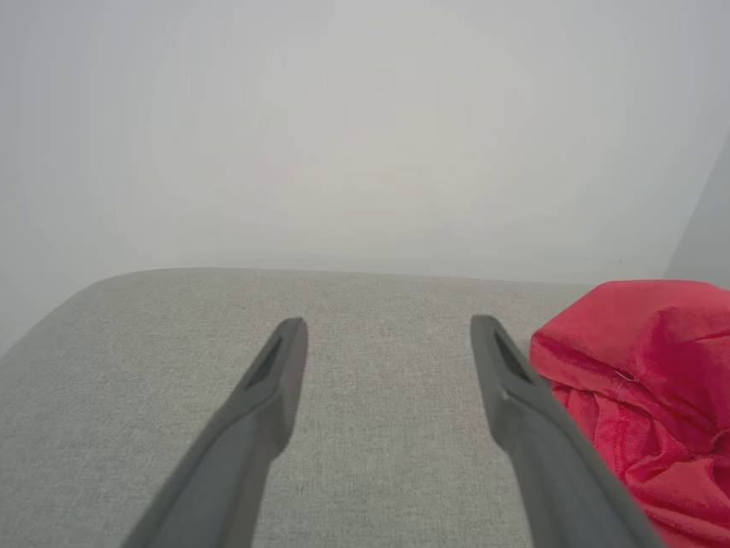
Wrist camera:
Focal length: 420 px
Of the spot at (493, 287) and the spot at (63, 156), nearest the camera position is the spot at (493, 287).
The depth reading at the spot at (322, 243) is 690mm.
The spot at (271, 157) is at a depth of 620mm.
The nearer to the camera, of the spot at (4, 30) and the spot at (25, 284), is the spot at (4, 30).
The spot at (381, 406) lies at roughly 291mm from the camera.
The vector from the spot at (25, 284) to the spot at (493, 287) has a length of 775mm.
